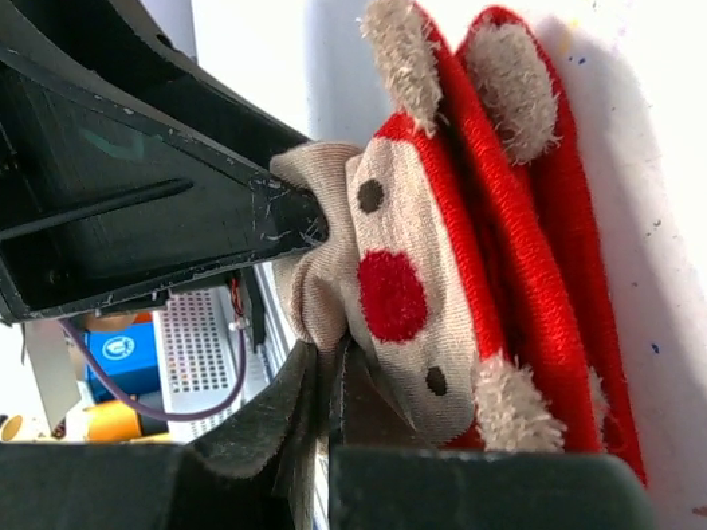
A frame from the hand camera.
Looking at the surface at (558, 34) and the surface at (28, 136), the one further back is the surface at (28, 136).
Along the viewing axis, the surface at (153, 148) lies beyond the surface at (632, 315) by 56 mm.
The camera sees the surface at (674, 242) at a depth of 64 mm.
The estimated depth of the surface at (204, 122) from the camera is 161 mm.
The picture puts the surface at (442, 43) at a depth of 78 mm.
The straight-line distance between the surface at (442, 43) and the surface at (28, 136) is 108 mm.
